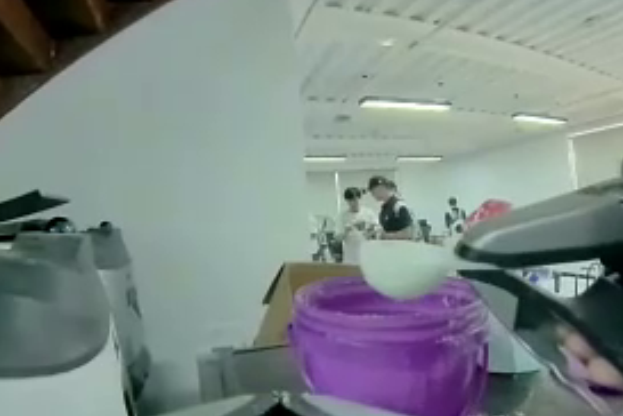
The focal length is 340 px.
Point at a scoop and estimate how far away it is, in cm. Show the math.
Position in the image: (398, 268)
Edge pixels: (361, 269), (457, 269)
Apparent size = 457 - 361 = 96 px
Actual size ≈ 4.6 cm
Distance from the camera = focal length * actual size / apparent size = 340 * 4.6 / 96 = 16.3 cm
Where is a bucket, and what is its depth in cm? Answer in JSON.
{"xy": [414, 357], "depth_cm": 21.0}
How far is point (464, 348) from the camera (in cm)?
21.3
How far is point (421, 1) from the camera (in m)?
2.103
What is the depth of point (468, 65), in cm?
304.4
